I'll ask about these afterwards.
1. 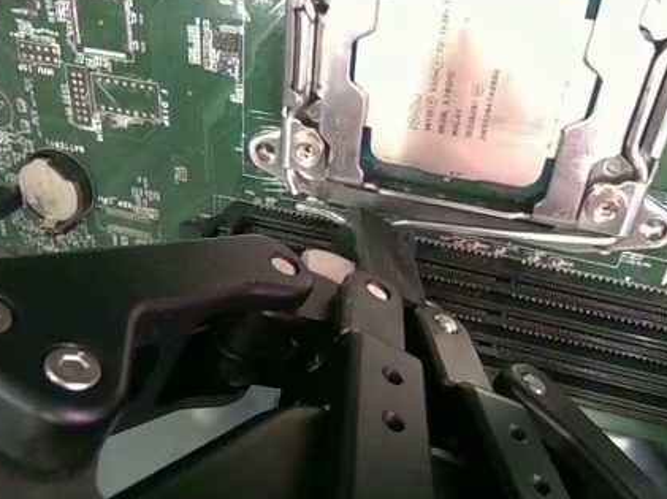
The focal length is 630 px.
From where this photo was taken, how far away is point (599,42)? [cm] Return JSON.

{"answer_cm": 12.4}

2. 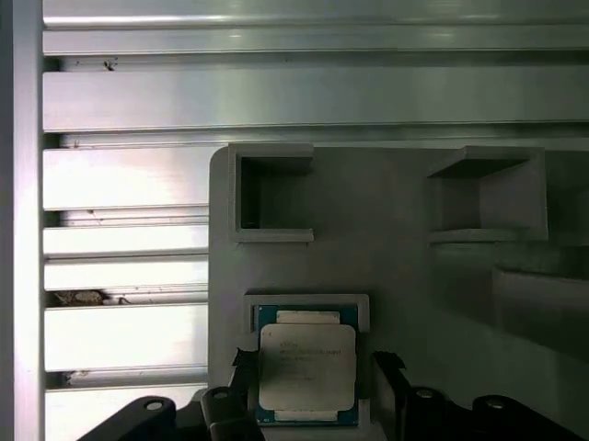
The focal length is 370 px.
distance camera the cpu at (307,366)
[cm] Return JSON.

{"answer_cm": 16.2}

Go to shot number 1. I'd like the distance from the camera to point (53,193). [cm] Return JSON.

{"answer_cm": 18.4}

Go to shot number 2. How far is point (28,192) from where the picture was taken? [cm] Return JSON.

{"answer_cm": 18.1}

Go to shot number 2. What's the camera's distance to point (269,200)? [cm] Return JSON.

{"answer_cm": 17.9}

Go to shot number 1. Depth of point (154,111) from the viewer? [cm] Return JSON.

{"answer_cm": 16.8}

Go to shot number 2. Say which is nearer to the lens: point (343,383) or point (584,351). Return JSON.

{"answer": "point (584,351)"}

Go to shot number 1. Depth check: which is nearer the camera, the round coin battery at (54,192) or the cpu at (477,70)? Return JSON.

{"answer": "cpu"}

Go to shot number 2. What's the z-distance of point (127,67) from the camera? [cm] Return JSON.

{"answer_cm": 18.8}

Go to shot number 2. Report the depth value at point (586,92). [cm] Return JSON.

{"answer_cm": 19.3}

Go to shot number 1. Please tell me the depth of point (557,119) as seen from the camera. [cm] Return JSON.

{"answer_cm": 13.3}

